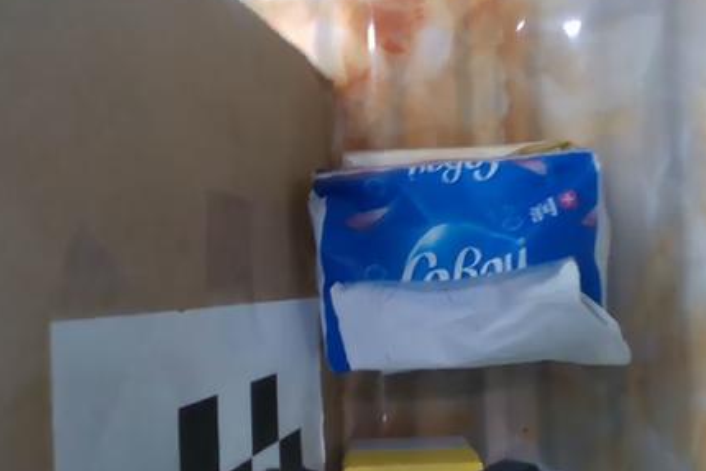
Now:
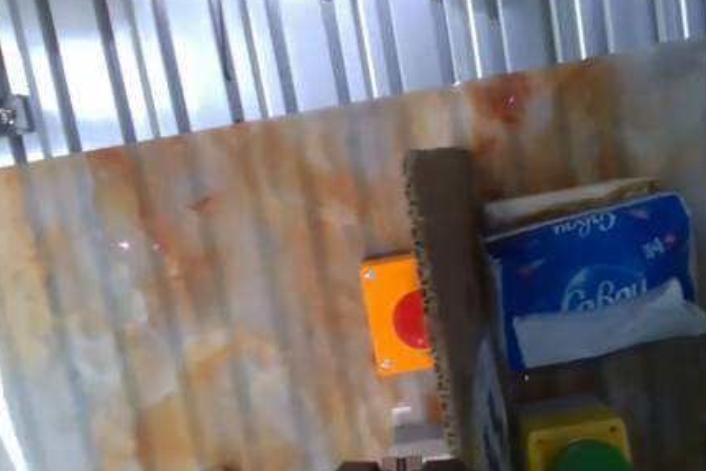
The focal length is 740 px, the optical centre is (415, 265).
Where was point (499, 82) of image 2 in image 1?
[387, 1]
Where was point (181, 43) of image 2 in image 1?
out of view
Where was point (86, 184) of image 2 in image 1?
out of view
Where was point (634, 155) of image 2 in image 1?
[552, 118]
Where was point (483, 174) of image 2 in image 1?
[350, 117]
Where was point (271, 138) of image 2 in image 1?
hidden
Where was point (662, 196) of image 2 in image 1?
[572, 152]
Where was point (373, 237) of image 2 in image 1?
hidden
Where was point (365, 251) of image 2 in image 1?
hidden
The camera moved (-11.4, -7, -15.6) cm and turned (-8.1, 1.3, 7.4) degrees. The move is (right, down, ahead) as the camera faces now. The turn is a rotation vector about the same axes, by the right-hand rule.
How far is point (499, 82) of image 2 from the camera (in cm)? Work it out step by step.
In image 1: (387, 1)
Lens distortion: small
With the camera's turn undone = (387, 1) rotated by (8.1, -1.3, -7.4) degrees = (325, -117)
Shift in y = -117 - 82 = -199 px
Pixels from centre = -117 - 265 = -382 px
Depth = (focal length * move down - pixels from centre * move ahead) / shift = (740 * (-7) - (-382) * (-15.6)) / (-199) = (-5180 - 5959.2) / (-199) = -11139.2 / (-199) = 56.0 cm
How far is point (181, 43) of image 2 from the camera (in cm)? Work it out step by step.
In image 1: out of view, so can't triangulate
Estimated depth ~ 54.1 cm
